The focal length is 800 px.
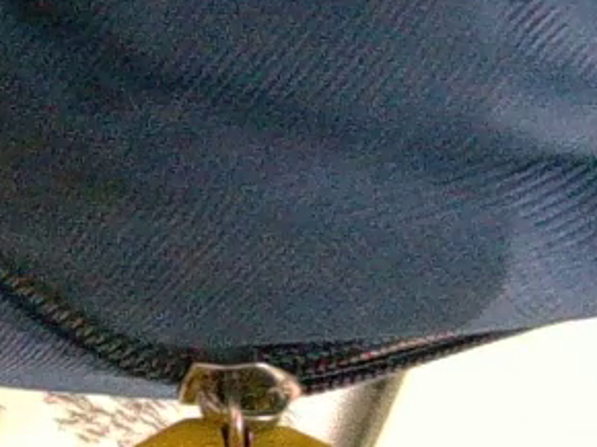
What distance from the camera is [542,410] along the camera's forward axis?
216mm

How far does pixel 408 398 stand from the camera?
0.693 ft

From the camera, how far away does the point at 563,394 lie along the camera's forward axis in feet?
0.714

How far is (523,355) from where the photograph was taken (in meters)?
0.218

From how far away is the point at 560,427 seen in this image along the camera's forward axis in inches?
8.50

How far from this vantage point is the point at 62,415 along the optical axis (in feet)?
0.650
